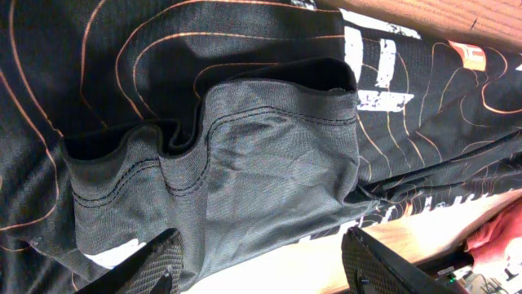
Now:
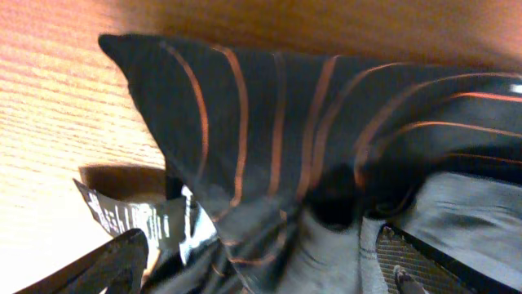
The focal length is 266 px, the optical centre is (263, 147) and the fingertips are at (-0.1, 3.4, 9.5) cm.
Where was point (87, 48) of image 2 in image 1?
out of view
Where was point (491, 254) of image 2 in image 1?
[282, 153]
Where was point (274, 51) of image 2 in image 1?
out of view
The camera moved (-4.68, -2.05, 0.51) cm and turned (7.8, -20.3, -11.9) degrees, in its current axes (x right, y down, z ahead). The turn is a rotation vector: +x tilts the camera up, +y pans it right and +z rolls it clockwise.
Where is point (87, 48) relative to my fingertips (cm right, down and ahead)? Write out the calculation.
Same point in image 1: out of view, so can't triangulate
Depth by eye ≈ 9.1 cm
Right of the camera = (x − centre x) × depth ÷ focal length = (87 − 263) × 9.1 ÷ 266 = -6.0 cm
Down from the camera = (y − centre y) × depth ÷ focal length = (48 − 147) × 9.1 ÷ 266 = -3.4 cm
From the fingertips = (right, down, depth) − fingertips = (-6.0, -3.4, 9.1) − (-0.1, 3.4, 9.5) = (-5.9, -6.8, -0.4) cm
If I closed now, would that point be between the fingertips? no
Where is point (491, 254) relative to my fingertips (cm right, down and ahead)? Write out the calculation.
Same point in image 1: (282, 153)
Lens distortion: small
Without the rotation = (282, 153) rotated by (-7.8, 20.3, 11.9) degrees = (378, 207)
Parallax in x = 378 − 491 = -113 px
Pixels from centre = 378 − 263 = 115 px
Depth = (focal length × move right − pixels from centre × move ahead) ÷ parallax = (266 × (-4.68) − 115 × 0.51) ÷ (-113) = (-1244.88 − 58.65) ÷ (-113) = -1303.53 ÷ (-113) = 11.5 cm
Right of the camera ≈ 10.0 cm
Down from the camera ≈ 4.7 cm
From the fingertips = (right, down, depth) − fingertips = (10.0, 4.7, 11.5) − (-0.1, 3.4, 9.5) = (10.1, 1.3, 2.0) cm
If I closed now, would that point be between the fingertips? no
